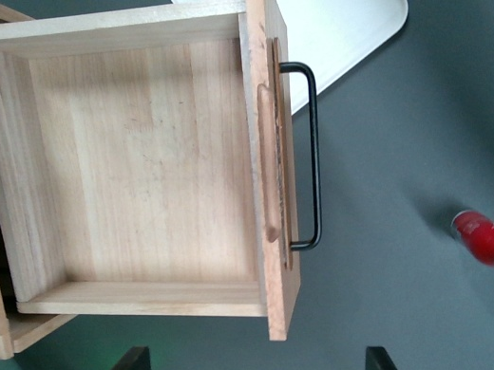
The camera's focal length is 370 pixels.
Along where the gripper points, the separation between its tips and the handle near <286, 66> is 7 in.
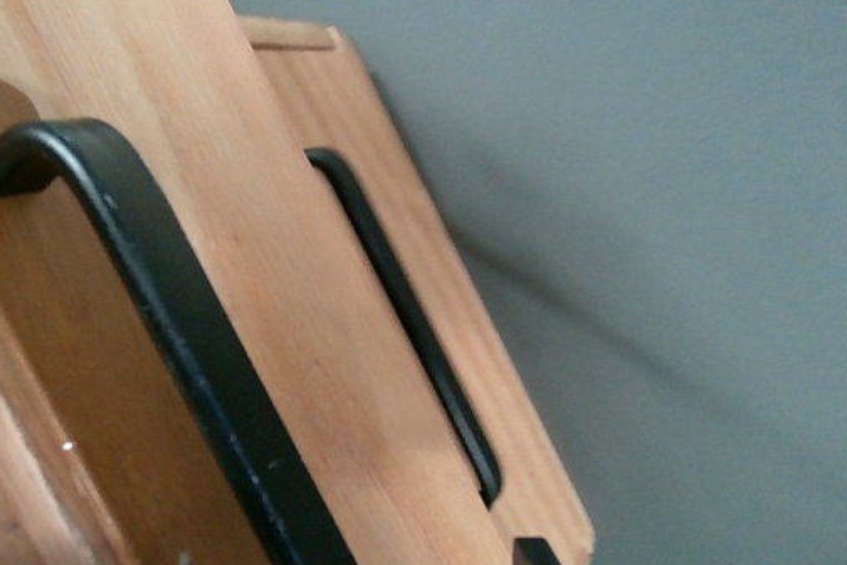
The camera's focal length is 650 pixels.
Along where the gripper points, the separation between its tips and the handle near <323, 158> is 5 in.
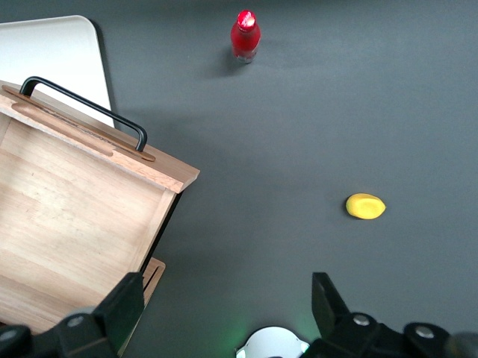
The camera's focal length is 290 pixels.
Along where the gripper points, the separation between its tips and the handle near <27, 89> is 9 in.
